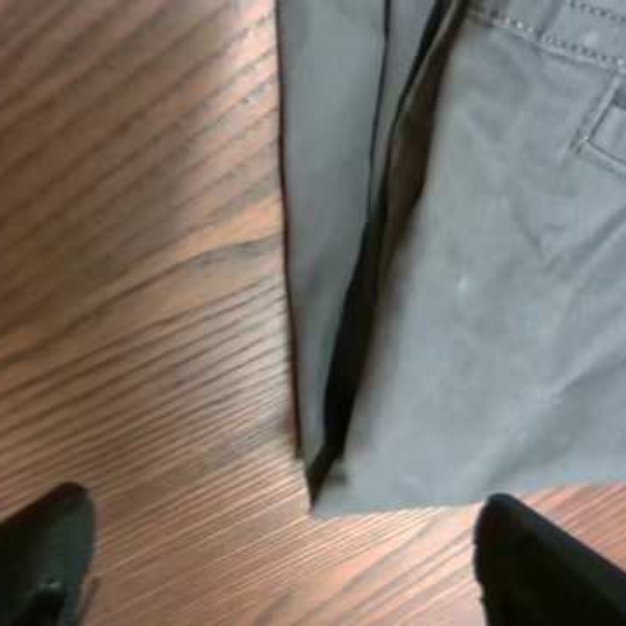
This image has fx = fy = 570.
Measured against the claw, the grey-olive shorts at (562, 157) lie right.
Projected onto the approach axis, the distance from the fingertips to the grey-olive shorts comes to 11 cm.
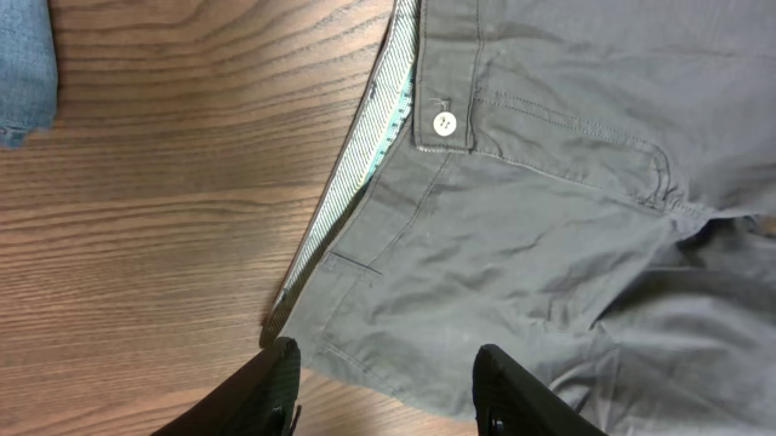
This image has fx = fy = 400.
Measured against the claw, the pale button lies right.
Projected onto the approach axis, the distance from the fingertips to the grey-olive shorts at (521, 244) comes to 20 cm.
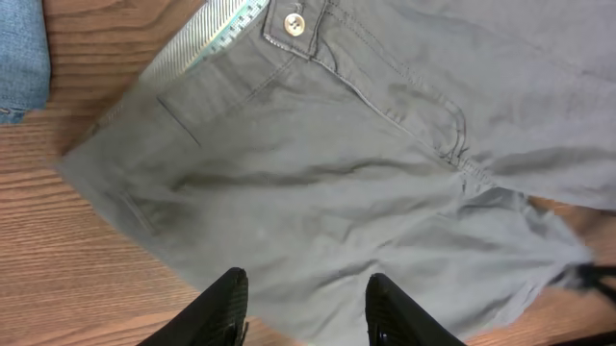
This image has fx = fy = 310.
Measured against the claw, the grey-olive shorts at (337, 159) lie right.
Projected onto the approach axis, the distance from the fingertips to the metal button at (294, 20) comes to 19 cm.
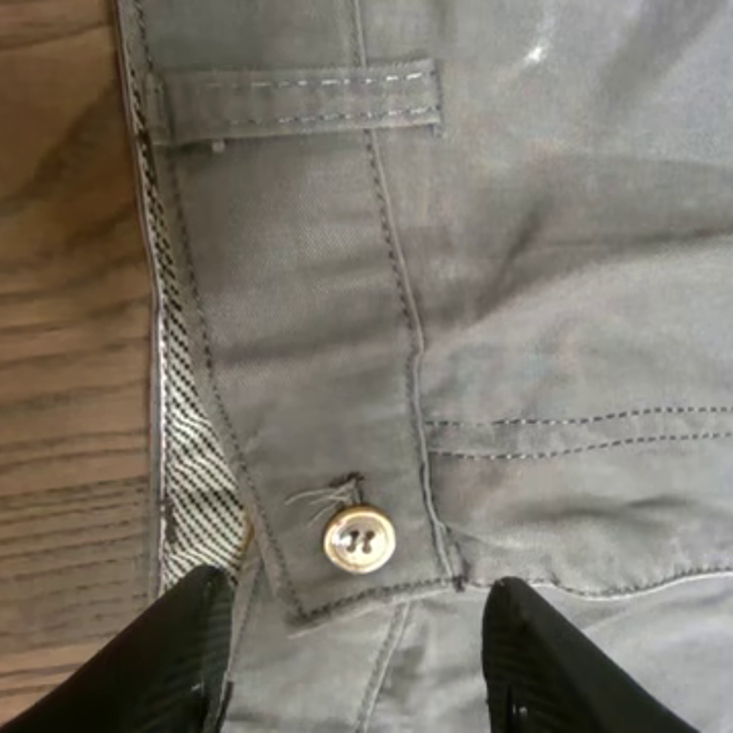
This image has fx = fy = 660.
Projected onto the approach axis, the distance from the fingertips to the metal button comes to 5 cm.
